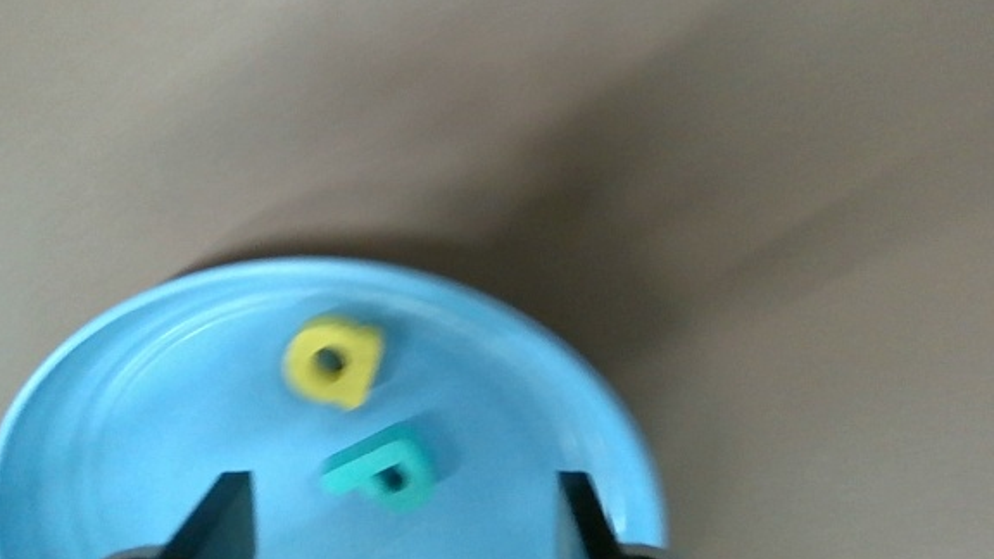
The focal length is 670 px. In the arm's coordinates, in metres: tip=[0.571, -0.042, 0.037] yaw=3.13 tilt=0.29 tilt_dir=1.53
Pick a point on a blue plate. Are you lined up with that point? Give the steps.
Blue plate: pixel (97, 411)
Where the gripper would land: (412, 413)
Offset right in the picture ≈ -0.089 m
Offset up in the picture ≈ 0.006 m
Picture right, in the arm's axes = (cos(yaw), sin(yaw)) = (cos(3.13), sin(3.13)) = (-1.000, 0.012)
Picture up, in the arm's axes = (-sin(yaw), cos(yaw)) = (-0.012, -1.000)
Move = offset right × picture right + offset up × picture up = -0.089 × (-1.000, 0.012) + 0.006 × (-0.012, -1.000) = (0.089, -0.007) m
Goal = tip + move = (0.571, -0.042) + (0.089, -0.007) = (0.660, -0.049) m
Length of the move = √(0.089² + (-0.007)²) = 0.089 m
Lined up (within 0.02 m)? 0.089 ≥ 0.02, so no
